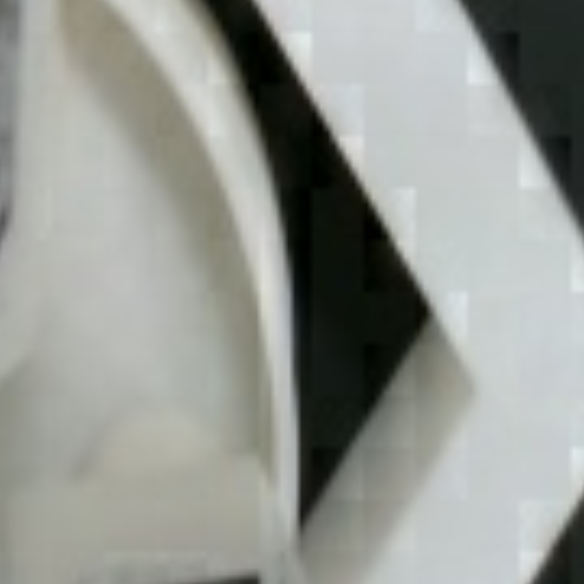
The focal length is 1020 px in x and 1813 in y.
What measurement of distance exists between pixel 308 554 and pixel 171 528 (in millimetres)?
35

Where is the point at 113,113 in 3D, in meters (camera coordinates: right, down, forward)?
(-0.028, -0.016, 0.166)

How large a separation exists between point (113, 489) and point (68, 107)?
36 millimetres

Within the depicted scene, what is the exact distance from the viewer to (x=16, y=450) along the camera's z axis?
17.7 cm

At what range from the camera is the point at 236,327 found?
0.172 metres

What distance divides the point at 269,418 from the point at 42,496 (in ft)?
0.110

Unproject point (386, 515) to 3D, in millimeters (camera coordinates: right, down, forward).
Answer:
(15, 20, 161)

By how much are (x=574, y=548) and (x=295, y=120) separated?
72mm

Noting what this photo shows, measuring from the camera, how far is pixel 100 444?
0.576ft

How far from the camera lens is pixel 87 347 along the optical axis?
174 mm

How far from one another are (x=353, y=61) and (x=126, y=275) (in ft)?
0.160

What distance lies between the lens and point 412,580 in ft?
0.522

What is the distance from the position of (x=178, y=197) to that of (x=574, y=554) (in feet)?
0.278

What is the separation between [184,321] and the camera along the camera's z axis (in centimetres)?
17.4

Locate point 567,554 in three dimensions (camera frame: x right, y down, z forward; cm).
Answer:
(5.3, 2.9, 19.3)

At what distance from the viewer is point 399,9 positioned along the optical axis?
0.143 m

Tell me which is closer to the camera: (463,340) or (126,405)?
(463,340)

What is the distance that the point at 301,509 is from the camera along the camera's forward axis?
0.612ft

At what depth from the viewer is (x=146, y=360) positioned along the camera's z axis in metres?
0.175
